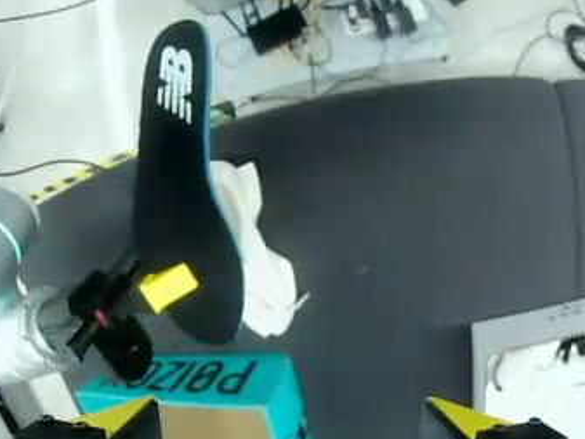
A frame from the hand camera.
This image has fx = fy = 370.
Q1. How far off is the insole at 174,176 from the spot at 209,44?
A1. The distance of the spot at 209,44 from the insole at 174,176 is about 9.8 centimetres.

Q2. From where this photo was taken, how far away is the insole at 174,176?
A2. The camera's distance to the insole at 174,176 comes out to 25.5 centimetres.

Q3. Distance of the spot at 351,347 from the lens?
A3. Measured from the camera, the spot at 351,347 is 58.9 centimetres away.

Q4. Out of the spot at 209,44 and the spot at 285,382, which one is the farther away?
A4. Between the spot at 209,44 and the spot at 285,382, the greater distance from the camera belongs to the spot at 285,382.

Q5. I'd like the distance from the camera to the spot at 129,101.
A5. Seen from the camera, the spot at 129,101 lies at a depth of 145.2 centimetres.

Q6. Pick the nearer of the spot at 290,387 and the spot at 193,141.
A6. Between the spot at 290,387 and the spot at 193,141, the one more in the foreground is the spot at 193,141.

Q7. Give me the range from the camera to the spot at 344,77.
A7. The camera's distance to the spot at 344,77 comes out to 117.0 centimetres.

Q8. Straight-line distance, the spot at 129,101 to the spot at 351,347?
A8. In the real scene, the spot at 129,101 and the spot at 351,347 are separated by 140.6 centimetres, point to point.

